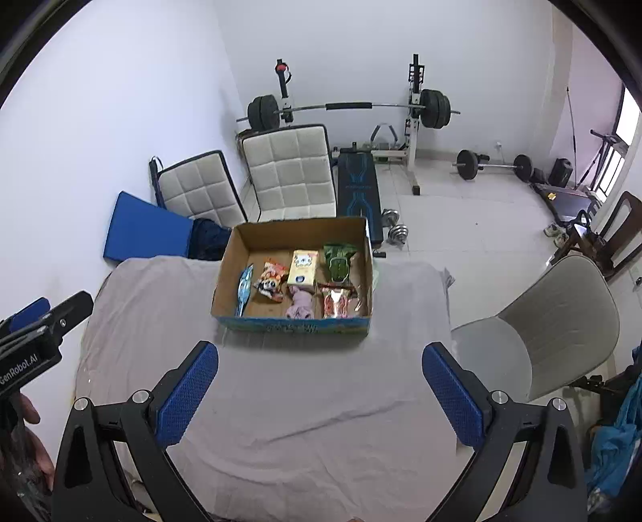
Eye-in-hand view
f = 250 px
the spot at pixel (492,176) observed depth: 1717 mm
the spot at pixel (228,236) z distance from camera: 1098 mm
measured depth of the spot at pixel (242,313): 616 mm
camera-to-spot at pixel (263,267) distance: 674 mm
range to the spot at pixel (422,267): 634 mm
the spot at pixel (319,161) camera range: 1003 mm
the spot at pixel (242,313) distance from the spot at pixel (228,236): 598 mm
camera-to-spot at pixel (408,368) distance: 500 mm
